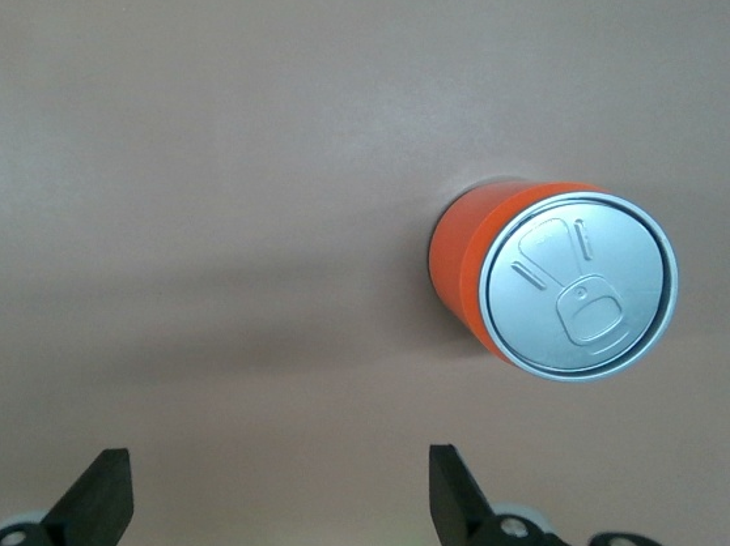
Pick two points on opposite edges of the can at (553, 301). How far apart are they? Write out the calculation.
Physical size ~ 17.2 cm
Edge pixels: (553, 183), (553, 378)
Size in pixels = 378 - 183 = 195 px
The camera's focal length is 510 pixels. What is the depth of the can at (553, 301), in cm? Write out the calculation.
Depth = focal length * physical size / size in pixels = 510 * 17.2 / 195 = 45.0 cm
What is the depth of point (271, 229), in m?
0.636
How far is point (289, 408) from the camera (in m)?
0.676
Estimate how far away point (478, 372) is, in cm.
65.4
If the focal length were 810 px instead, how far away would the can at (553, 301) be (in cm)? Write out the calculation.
Depth = focal length * physical size / size in pixels = 810 * 17.2 / 195 = 71.4 cm
